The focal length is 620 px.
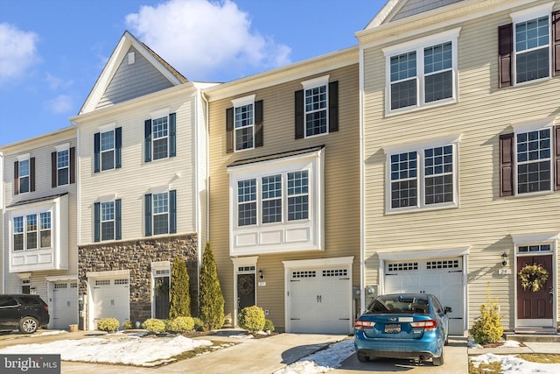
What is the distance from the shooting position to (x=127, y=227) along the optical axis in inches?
1008

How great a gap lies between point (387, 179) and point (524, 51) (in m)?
5.23

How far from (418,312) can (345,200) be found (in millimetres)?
7808

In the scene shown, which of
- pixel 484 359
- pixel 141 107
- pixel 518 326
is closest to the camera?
pixel 484 359

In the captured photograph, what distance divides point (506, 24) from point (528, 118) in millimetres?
2728

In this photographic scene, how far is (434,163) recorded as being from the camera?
18.1 m

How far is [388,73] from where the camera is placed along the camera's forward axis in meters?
19.1

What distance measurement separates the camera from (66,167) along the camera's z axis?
2902 cm

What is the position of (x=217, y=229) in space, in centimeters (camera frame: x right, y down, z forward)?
(-236, 161, 2336)

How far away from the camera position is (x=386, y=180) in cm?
1881

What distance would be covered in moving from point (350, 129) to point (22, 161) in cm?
1848

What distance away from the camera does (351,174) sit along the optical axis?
2023 cm

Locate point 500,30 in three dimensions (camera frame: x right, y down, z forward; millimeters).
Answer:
(6155, -4363, 17281)

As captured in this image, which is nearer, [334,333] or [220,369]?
[220,369]

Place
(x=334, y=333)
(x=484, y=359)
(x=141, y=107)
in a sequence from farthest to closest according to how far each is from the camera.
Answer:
(x=141, y=107) > (x=334, y=333) > (x=484, y=359)

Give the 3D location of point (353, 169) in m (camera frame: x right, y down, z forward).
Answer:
(2.38, -0.57, 20.23)

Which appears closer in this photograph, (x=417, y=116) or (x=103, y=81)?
(x=417, y=116)

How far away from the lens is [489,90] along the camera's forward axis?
17.4m

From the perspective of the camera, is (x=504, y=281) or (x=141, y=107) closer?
(x=504, y=281)

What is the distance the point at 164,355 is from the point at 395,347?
6.77 metres

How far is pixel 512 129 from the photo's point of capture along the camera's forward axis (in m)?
17.0

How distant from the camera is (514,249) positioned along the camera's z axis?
54.5ft

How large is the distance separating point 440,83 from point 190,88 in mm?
9929
